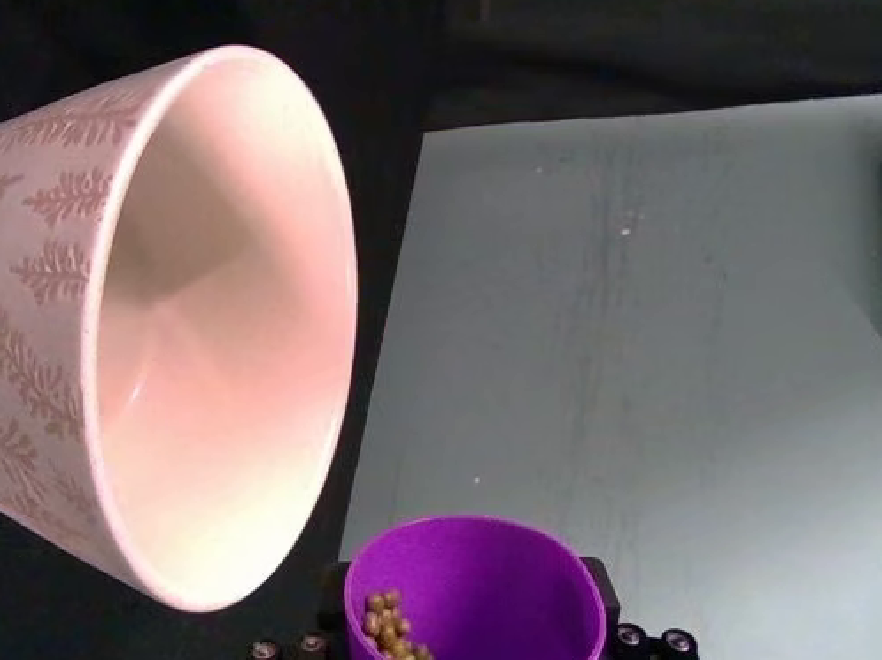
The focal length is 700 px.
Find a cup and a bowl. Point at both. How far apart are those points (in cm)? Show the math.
Cup: at (470, 614), depth ≈ 16.2 cm
Bowl: at (117, 314), depth ≈ 22.2 cm
Offset across the image ≈ 12.9 cm
Depth offset = 22.2 - 16.2 = 6.0 cm
Total distance = sqrt(offset across the image^2 + depth offset^2) = sqrt(12.9^2 + 6.0^2) = 14.2 cm
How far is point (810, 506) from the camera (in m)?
0.686
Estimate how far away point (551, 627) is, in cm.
15.4
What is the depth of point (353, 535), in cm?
76.2
